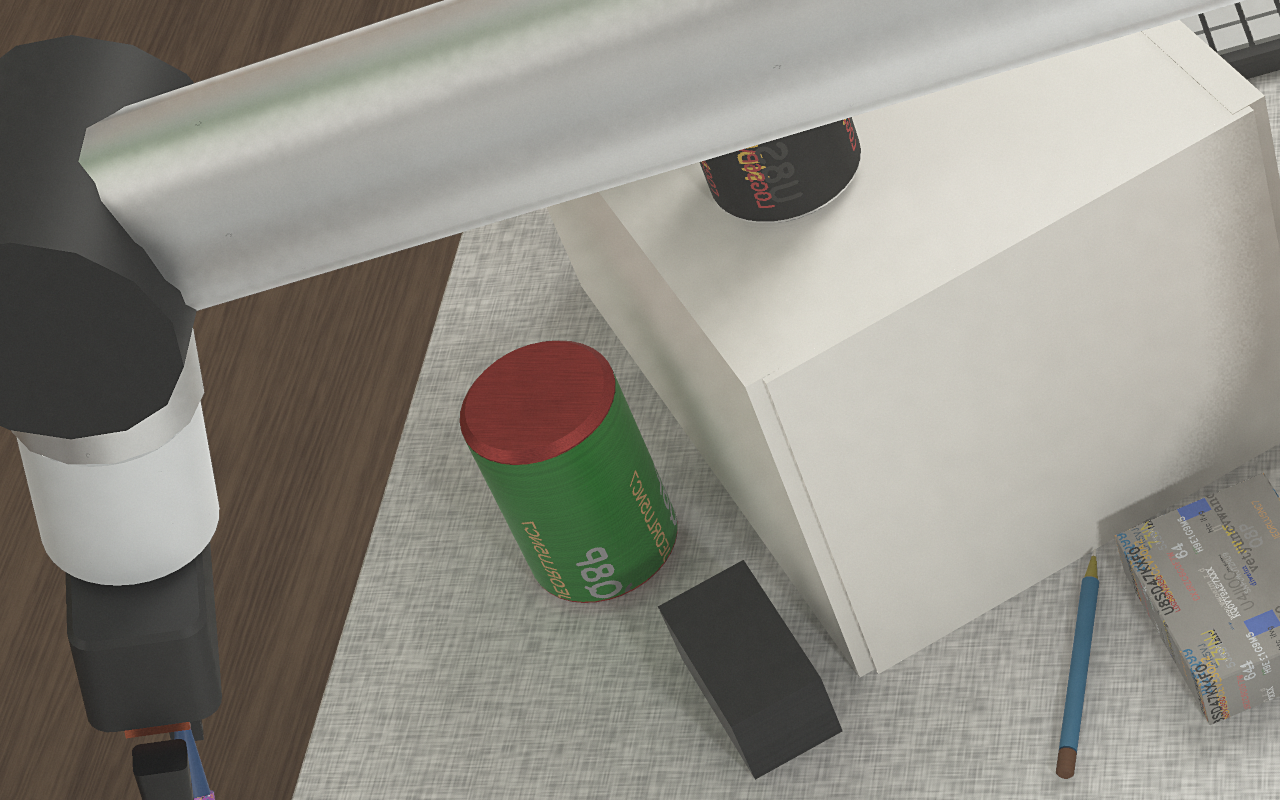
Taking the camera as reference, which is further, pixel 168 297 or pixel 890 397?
pixel 890 397

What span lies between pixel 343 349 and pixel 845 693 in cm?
160.7

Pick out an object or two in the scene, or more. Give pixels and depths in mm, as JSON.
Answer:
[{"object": "box", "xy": [1215, 593], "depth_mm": 1191}, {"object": "can", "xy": [569, 470], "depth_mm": 1257}]

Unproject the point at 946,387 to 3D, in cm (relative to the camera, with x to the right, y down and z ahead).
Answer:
(12.6, -0.5, 115.9)

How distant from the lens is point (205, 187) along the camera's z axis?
845mm

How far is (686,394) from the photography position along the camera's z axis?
130.2 cm

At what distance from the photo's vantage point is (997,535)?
122.8 centimetres

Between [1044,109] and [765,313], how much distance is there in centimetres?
14.9

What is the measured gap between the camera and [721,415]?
1.23m

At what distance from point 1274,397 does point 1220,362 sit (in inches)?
1.76

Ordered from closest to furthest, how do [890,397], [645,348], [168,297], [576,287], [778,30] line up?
[778,30] < [168,297] < [890,397] < [645,348] < [576,287]

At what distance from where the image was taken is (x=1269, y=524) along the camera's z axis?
120.7 centimetres

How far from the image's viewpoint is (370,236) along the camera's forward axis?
0.84 m

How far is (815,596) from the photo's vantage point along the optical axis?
49.15 inches

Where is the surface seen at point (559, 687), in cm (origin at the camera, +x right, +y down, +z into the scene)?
(-3.7, 13.2, 129.8)

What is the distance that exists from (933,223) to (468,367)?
380 mm

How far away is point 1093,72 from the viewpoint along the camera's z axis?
1180 mm

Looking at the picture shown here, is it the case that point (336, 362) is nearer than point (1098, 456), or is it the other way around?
point (1098, 456)
